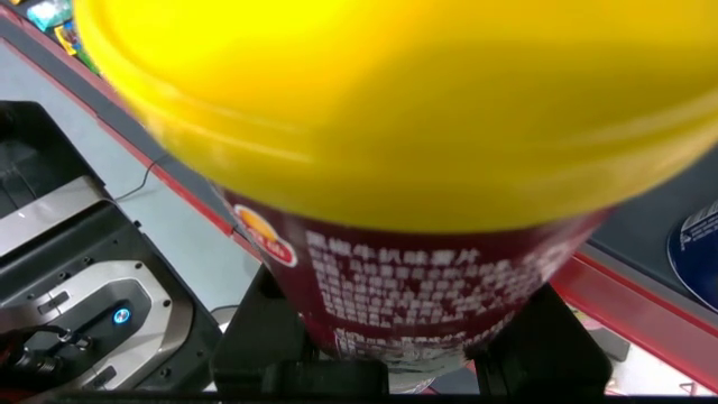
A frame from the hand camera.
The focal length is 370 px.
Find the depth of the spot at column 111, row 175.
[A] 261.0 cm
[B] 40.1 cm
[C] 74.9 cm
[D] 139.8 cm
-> D
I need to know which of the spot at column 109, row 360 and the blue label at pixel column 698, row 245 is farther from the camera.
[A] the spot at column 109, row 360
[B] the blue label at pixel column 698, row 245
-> A
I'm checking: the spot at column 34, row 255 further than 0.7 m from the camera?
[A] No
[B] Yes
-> A
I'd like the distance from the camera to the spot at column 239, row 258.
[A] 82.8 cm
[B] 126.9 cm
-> B
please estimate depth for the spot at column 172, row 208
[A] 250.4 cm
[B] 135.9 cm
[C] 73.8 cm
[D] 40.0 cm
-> B
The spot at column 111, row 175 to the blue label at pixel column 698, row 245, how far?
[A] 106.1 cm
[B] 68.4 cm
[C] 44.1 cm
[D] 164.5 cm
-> D
